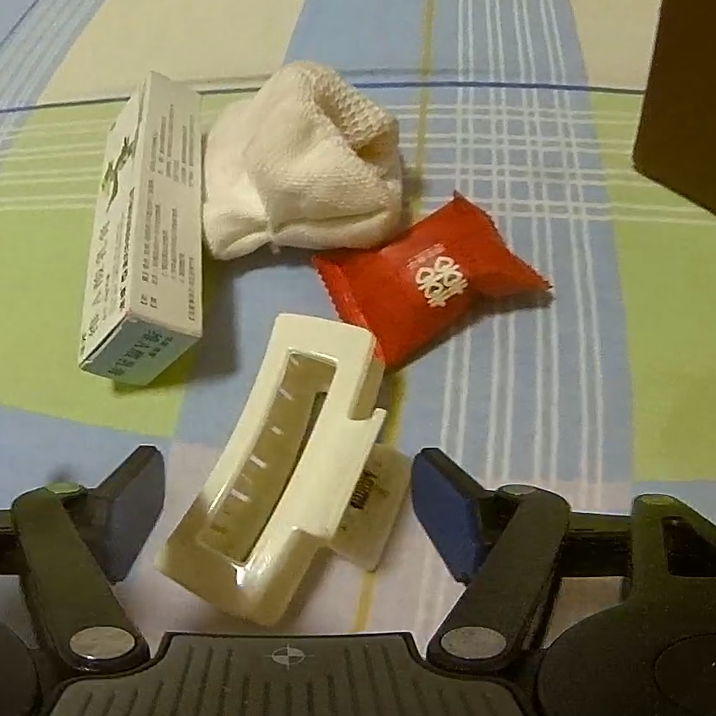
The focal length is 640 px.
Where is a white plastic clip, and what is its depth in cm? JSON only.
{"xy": [300, 477], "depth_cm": 16.1}
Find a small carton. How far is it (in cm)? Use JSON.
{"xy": [145, 305], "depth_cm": 19.0}
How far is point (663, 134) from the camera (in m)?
0.196
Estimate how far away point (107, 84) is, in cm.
32.4
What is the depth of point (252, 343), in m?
0.218
